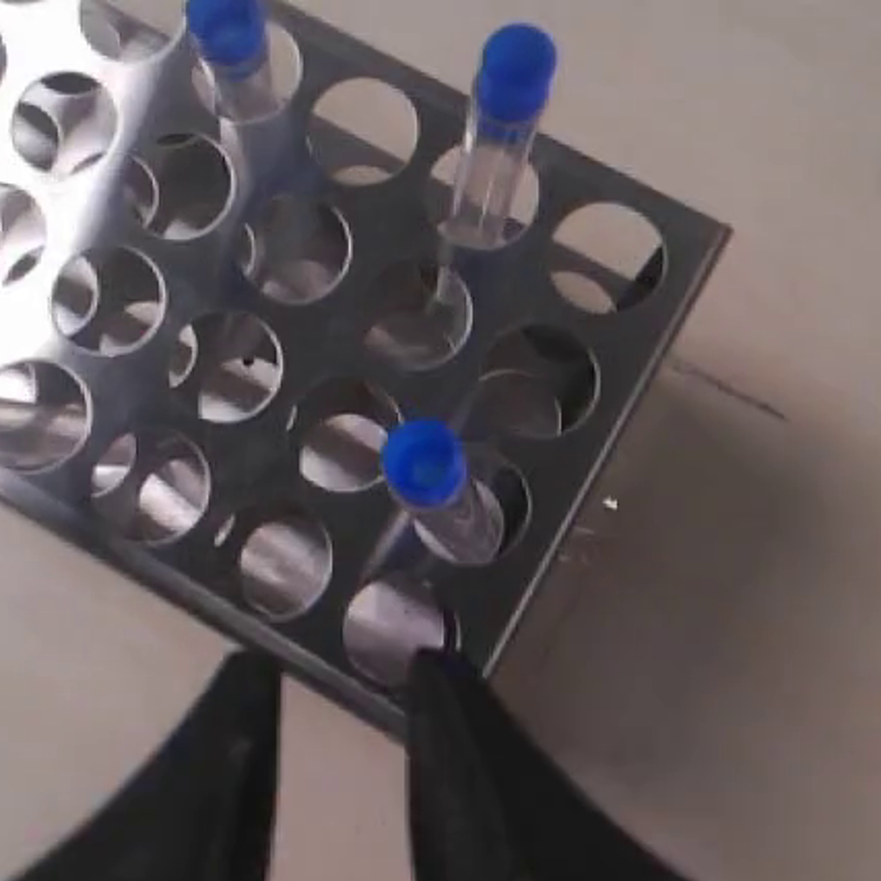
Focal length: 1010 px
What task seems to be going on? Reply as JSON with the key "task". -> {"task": "handling test tubes in a rack"}
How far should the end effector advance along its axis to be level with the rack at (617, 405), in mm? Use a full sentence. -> Along the gripper's pointing direction, the rack at (617, 405) lies ahead of the fingertips by 71 millimetres.
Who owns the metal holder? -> The photo can't show who owns it.
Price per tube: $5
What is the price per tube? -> The price is $5 per tube.
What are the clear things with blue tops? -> They look like capped test tubes.
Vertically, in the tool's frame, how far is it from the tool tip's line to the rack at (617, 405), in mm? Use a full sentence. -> For the arm to point straight at the rack at (617, 405), its up/down shift in the gripper's own frame is 16 millimetres up.
